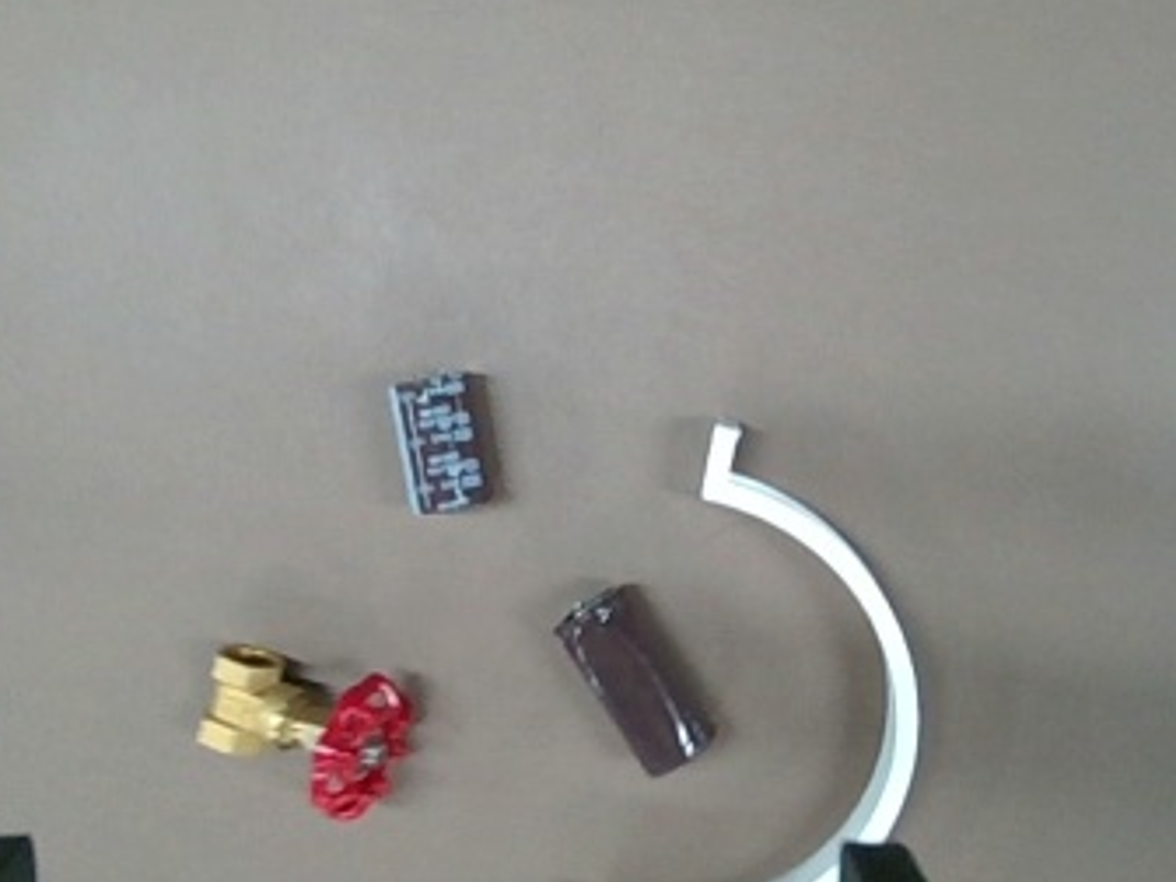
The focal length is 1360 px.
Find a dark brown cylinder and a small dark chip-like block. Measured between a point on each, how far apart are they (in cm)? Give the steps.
Dark brown cylinder: at (635, 687), depth ≈ 45.8 cm
Small dark chip-like block: at (442, 442), depth ≈ 46.8 cm
Gap in the image plane ≈ 10.5 cm
Depth gap = 46.8 - 45.8 = 1.0 cm
Distance = √(gap in the image plane² + depth gap²) = √(10.5² + 1.0²) = 10.5 cm
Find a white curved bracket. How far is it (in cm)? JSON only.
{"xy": [904, 729], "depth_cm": 45.3}
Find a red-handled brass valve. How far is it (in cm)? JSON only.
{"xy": [306, 726], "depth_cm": 48.0}
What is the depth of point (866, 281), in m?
0.467
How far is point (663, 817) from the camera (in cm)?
48.7
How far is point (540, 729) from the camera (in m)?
0.492
